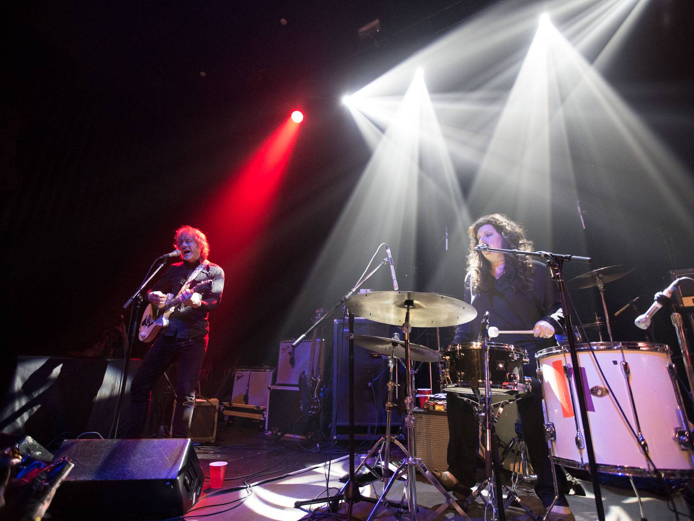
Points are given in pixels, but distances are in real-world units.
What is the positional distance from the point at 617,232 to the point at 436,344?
315 cm

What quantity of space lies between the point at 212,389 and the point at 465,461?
262 inches

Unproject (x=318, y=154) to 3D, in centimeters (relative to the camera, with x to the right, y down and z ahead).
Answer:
(-59, -223, 786)

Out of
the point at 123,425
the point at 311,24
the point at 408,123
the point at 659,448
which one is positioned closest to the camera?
the point at 659,448

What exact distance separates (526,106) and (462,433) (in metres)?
5.52

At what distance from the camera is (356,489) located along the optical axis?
7.71 feet

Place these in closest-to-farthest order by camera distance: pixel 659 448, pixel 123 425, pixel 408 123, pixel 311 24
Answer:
pixel 659 448 < pixel 123 425 < pixel 311 24 < pixel 408 123

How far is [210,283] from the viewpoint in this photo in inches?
160

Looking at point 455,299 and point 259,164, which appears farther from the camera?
point 259,164

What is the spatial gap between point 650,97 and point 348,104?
4.53 meters

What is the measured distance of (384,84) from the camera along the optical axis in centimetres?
656

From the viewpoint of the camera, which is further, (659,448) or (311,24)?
(311,24)

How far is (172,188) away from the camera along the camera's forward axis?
6.54m

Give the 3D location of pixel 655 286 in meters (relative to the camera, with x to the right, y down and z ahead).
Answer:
(4.09, 0.35, 4.92)

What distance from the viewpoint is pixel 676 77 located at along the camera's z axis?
4813mm

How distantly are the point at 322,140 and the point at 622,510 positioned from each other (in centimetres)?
692

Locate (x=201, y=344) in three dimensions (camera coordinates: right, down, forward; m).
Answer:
(-1.51, 0.88, 3.90)

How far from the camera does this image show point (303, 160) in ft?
25.8

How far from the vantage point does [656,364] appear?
2284mm

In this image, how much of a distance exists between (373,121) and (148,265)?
485 cm

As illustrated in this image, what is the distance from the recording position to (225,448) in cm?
483

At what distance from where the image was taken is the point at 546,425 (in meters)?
2.57

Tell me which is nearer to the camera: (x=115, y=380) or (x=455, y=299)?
(x=455, y=299)
